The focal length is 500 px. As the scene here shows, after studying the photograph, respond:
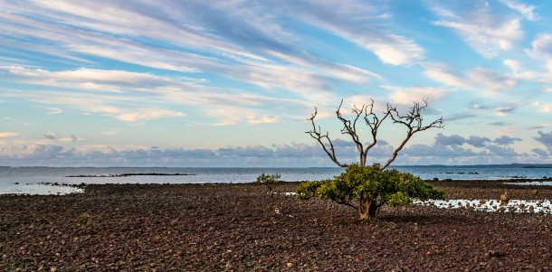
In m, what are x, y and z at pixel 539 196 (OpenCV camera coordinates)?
(26.53, 6.10, 50.69)

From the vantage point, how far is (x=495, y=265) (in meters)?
15.1

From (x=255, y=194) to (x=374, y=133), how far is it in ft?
77.4

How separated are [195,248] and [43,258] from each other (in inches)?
187

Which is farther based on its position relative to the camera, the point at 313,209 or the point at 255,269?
the point at 313,209

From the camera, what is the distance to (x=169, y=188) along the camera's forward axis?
221 ft

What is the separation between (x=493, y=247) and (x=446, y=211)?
12.5 m

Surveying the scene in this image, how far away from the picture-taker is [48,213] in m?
27.6

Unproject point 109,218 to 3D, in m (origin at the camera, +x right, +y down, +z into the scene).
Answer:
(-8.24, 4.07, 24.89)

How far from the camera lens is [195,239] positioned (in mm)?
18984

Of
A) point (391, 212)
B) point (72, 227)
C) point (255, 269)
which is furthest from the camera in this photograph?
point (391, 212)

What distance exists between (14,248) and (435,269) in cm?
1374

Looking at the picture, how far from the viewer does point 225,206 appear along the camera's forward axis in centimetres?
3334

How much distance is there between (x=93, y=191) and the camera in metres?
59.8

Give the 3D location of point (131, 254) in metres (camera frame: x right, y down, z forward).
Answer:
(-4.68, 3.84, 16.33)

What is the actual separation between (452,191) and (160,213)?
1588 inches

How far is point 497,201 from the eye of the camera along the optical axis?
42469 millimetres

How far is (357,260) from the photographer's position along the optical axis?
1548cm

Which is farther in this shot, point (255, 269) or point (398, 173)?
point (398, 173)

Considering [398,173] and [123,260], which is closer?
[123,260]

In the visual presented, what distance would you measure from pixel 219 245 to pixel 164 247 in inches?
75.1

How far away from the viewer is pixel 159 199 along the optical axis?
40.8 metres

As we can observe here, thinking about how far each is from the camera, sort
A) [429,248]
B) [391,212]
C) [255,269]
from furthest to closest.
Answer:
[391,212] → [429,248] → [255,269]
